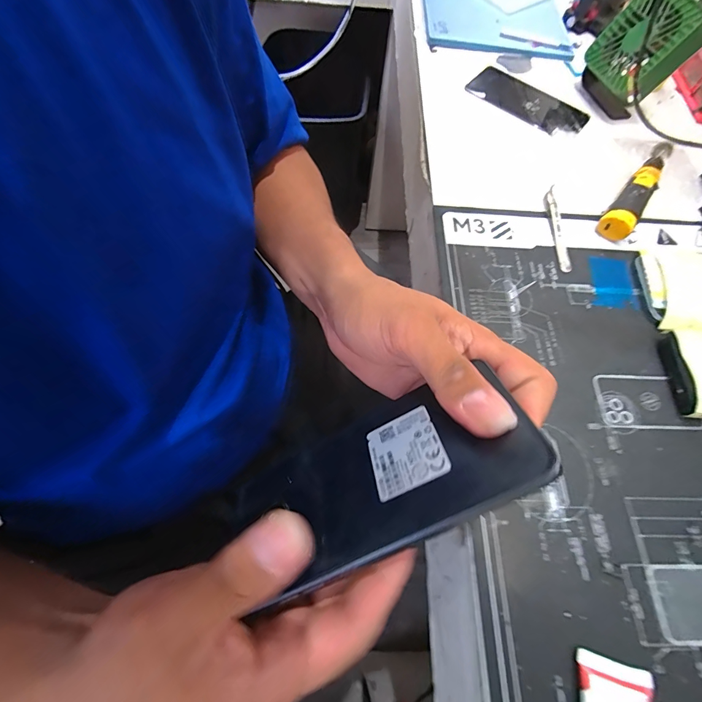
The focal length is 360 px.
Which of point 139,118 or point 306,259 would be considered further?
point 306,259

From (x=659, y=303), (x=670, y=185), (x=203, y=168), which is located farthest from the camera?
(x=670, y=185)

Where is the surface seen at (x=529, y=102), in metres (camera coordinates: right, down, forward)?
(0.236, -0.327, 0.473)

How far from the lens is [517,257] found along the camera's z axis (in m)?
0.369

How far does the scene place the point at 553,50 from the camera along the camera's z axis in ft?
1.694

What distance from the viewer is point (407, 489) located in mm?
158

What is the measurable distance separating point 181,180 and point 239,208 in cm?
6.1

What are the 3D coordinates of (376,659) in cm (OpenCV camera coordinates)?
(5.4, 65.5, 76.3)

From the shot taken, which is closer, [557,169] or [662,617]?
[662,617]

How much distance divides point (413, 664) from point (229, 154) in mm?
938

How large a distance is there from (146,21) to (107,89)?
0.041 metres

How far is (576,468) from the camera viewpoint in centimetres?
28.4

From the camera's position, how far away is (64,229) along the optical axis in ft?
0.542

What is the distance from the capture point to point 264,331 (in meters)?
0.367

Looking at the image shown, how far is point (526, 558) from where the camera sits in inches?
9.98

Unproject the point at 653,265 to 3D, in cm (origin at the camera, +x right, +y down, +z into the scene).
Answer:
(30.1, -8.5, 35.7)

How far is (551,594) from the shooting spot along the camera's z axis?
245mm

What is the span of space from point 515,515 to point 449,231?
271mm

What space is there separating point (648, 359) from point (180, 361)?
0.399 meters

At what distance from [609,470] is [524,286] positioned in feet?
0.575

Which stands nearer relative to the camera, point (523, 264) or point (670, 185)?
point (523, 264)

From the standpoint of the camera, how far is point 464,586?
0.856ft

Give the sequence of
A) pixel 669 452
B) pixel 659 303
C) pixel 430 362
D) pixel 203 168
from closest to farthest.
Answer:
pixel 430 362 → pixel 203 168 → pixel 669 452 → pixel 659 303
